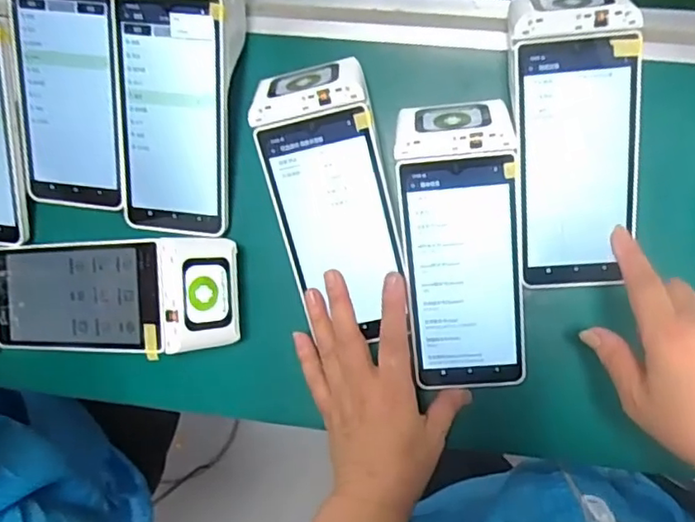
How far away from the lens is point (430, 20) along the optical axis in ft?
1.450

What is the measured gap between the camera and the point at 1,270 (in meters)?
0.479

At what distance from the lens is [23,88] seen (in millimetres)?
442

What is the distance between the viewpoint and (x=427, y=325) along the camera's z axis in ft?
1.407

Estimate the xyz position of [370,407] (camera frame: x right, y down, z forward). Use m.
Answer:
(0.016, 0.096, 0.392)

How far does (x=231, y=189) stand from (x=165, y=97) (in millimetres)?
78

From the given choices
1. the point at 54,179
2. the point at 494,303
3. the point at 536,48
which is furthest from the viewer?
the point at 54,179

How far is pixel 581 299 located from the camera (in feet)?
1.420

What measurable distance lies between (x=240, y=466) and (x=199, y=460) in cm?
10.7

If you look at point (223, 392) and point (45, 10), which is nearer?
point (45, 10)

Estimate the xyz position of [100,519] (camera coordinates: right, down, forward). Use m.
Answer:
(-0.188, 0.198, 0.475)

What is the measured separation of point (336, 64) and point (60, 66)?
18.9 cm

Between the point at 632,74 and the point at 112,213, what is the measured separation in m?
0.377

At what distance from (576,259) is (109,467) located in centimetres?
53.2

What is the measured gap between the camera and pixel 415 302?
16.72 inches

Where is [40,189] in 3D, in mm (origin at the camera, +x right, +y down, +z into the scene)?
(-228, -53, 468)

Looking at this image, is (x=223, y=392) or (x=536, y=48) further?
(x=223, y=392)

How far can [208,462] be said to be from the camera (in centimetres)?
119.8

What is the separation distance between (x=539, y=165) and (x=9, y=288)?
40.4cm

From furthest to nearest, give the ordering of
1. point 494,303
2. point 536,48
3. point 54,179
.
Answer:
1. point 54,179
2. point 494,303
3. point 536,48

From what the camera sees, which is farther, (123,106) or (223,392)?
(223,392)

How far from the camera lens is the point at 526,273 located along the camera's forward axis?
42.6 centimetres

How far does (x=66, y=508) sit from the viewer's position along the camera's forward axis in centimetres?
44.2
